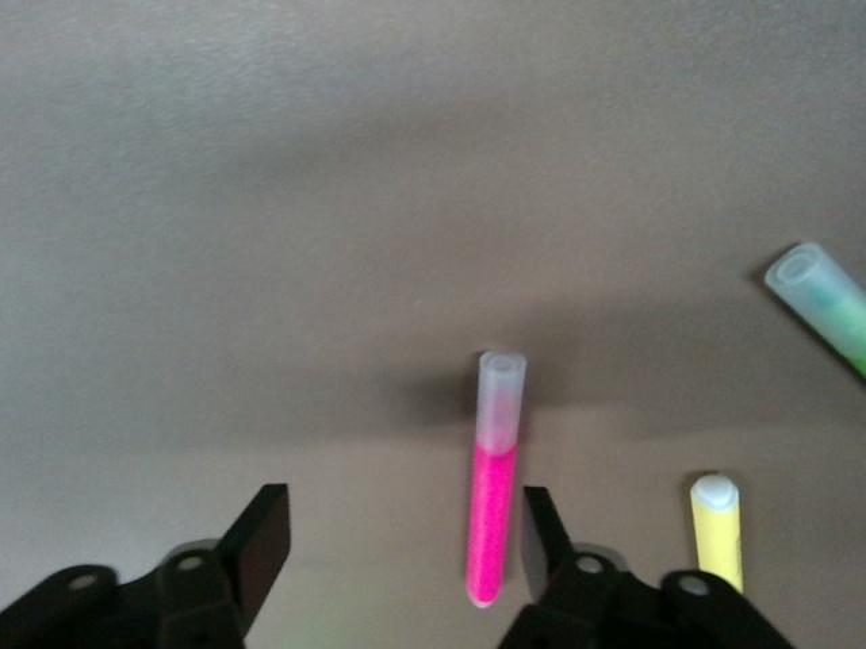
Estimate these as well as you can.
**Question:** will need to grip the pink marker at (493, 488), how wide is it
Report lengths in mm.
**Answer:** It measures about 16 millimeters.

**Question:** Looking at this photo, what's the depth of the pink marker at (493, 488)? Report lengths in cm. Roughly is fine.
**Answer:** Maybe 21 centimeters.

